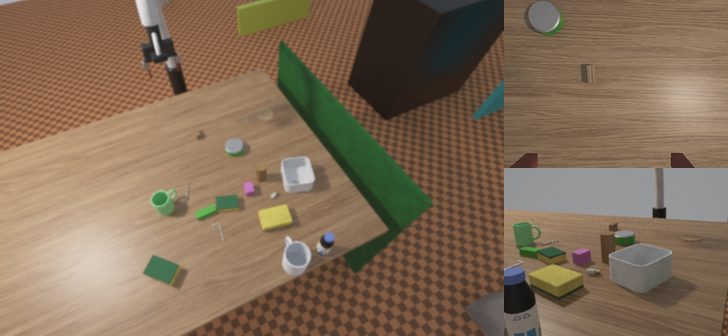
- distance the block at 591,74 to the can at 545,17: 7.6 inches.
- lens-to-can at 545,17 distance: 14.4 inches.
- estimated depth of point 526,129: 16.2 inches.
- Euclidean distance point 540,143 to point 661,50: 18.3 inches.
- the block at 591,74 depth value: 15.1 inches.
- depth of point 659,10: 16.4 inches.
